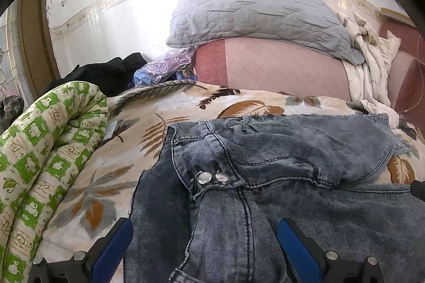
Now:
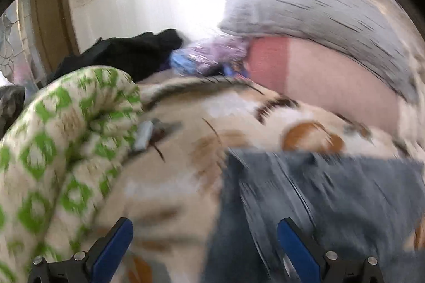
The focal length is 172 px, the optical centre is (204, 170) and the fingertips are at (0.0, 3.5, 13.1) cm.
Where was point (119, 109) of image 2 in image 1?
[91, 111]
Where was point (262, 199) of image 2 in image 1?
[185, 145]
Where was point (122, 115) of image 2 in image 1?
[94, 115]
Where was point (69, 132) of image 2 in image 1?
[56, 120]
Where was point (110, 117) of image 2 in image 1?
[85, 117]
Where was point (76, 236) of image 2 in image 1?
[55, 194]
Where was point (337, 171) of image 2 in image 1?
[264, 122]
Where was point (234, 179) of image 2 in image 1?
[170, 141]
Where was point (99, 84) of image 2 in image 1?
[77, 91]
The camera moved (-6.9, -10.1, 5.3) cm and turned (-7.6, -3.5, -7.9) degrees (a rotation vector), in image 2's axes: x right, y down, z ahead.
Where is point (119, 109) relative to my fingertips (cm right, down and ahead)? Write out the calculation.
In image 1: (91, 111)
Lens distortion: too large to triangulate
Depth by eye ≈ 23.3 cm
Right of the camera ≈ -13.3 cm
Down from the camera ≈ -9.5 cm
From the fingertips = (right, down, depth) - fingertips = (-13.3, -9.5, 23.3) - (0.0, 3.5, 13.1) = (-13.3, -13.0, 10.2) cm
Between the fingers? no
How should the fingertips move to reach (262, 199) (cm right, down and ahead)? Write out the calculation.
In image 1: (185, 145)
Lens distortion: small
With the camera's turn undone = (185, 145) rotated by (7.6, 3.5, 7.9) degrees = (200, 120)
Disparity in y = 120 - 199 = -79 px
Pixels from centre = 120 - 170 = -50 px
Depth = (focal length · move down - pixels from centre · move ahead) / disparity = (172 · (-10.1) - (-50) · 5.3) / (-79) = (-1737.2 - (-265)) / (-79) = -1472.2 / (-79) = 18.6 cm
Right of the camera ≈ 6.6 cm
Down from the camera ≈ 3.3 cm
From the fingertips = (right, down, depth) - fingertips = (6.6, 3.3, 18.6) - (0.0, 3.5, 13.1) = (6.6, -0.2, 5.5) cm
Between the fingers? no
